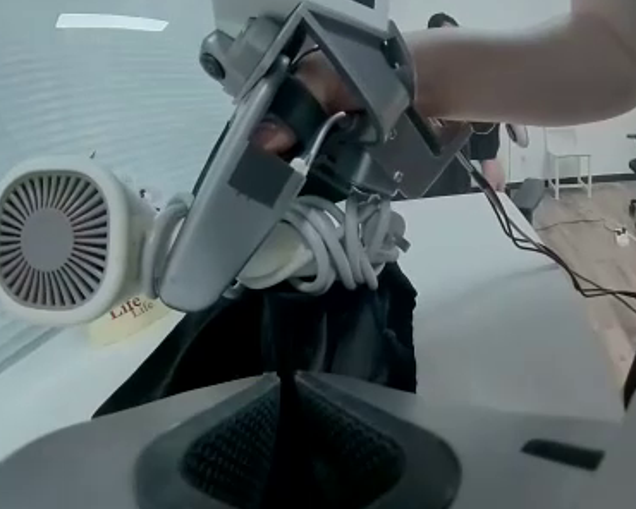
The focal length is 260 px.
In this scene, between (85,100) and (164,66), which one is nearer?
(85,100)

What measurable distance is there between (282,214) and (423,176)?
0.087 m

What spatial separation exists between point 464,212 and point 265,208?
13.83 inches

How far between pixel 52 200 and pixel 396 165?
17.2 centimetres

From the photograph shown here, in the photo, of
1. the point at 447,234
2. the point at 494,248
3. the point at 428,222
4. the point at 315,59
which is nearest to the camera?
the point at 315,59

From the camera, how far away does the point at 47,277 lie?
8.1 cm

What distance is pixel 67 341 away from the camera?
267mm

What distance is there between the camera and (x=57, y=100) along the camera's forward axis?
284 mm

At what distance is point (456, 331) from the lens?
0.175 meters

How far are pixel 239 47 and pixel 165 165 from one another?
20.55 inches

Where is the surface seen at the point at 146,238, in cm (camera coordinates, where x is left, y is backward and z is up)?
(8.0, -10.5, 0.7)

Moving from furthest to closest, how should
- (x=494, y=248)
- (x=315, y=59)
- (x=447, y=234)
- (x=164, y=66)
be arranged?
(x=164, y=66)
(x=447, y=234)
(x=494, y=248)
(x=315, y=59)

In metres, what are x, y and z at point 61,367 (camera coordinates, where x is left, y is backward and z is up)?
(0.303, -0.211, -0.145)

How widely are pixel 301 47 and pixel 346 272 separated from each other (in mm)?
109

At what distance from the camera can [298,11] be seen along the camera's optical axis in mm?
77

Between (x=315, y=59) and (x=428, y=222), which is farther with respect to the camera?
(x=428, y=222)

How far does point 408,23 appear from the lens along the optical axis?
6.976 feet

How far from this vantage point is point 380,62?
9.7 centimetres

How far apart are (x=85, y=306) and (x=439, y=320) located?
22.0 cm

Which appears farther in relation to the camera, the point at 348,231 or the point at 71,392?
the point at 71,392

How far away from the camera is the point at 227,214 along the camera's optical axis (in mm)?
103

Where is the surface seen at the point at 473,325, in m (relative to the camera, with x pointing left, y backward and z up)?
(-0.112, -0.175, -0.052)

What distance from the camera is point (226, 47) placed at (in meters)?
0.109
